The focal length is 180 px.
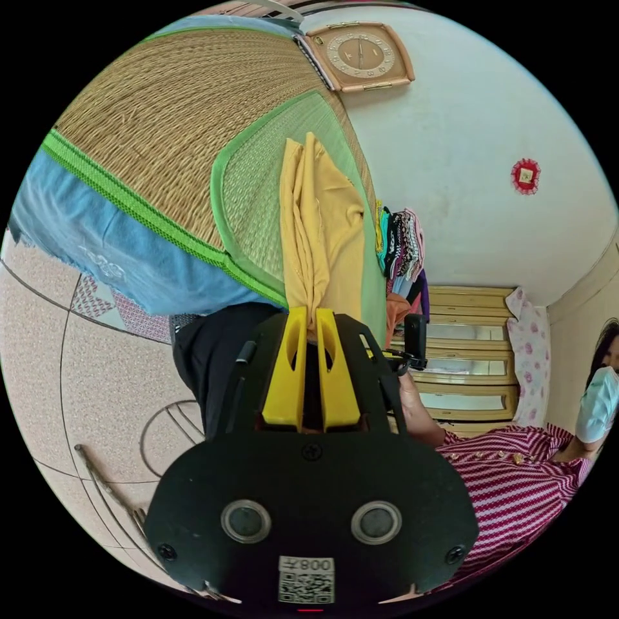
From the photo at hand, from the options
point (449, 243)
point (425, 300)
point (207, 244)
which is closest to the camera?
point (207, 244)

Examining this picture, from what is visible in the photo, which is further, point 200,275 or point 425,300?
point 425,300

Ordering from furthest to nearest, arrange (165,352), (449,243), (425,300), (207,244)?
(425,300), (449,243), (165,352), (207,244)

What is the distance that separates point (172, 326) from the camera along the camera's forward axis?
2.307 feet

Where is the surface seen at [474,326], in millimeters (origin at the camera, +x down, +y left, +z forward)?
(174, -2310, 1979)

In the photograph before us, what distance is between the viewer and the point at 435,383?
200.2 centimetres

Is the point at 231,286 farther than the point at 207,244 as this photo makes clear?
Yes

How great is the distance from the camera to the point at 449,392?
1877mm

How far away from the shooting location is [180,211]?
0.489 feet

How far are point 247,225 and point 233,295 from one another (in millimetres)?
110

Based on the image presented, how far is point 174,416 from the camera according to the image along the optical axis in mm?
699

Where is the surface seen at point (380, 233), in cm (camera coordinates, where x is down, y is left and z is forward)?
(-65.1, -54.1, 132.2)

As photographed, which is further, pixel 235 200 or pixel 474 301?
pixel 474 301

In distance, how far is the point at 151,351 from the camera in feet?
2.123

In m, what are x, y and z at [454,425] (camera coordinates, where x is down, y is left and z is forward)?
(1.426, -1.826, 1.631)

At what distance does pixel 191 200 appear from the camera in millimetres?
159

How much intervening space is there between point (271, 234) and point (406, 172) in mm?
1458

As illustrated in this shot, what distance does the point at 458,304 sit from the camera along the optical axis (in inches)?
83.80

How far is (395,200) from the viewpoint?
52.33 inches

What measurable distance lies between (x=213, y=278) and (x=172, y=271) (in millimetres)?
57

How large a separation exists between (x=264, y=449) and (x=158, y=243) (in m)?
0.216

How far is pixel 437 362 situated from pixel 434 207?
1910mm

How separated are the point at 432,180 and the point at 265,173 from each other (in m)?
1.517
